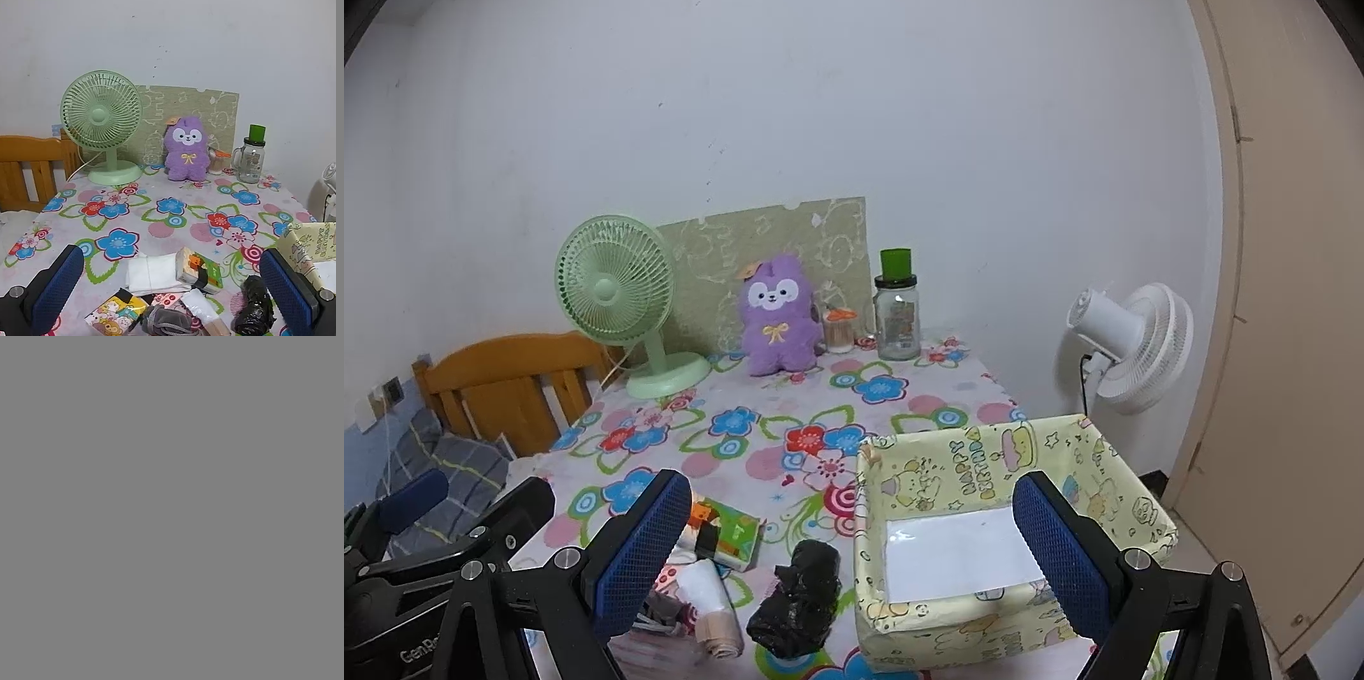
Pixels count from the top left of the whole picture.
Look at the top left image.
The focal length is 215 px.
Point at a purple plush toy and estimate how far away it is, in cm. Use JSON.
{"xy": [187, 151], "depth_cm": 64.4}
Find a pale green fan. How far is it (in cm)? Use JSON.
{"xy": [101, 124], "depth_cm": 49.3}
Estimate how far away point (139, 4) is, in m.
0.534
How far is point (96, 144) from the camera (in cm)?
53.7
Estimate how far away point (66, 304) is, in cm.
24.9
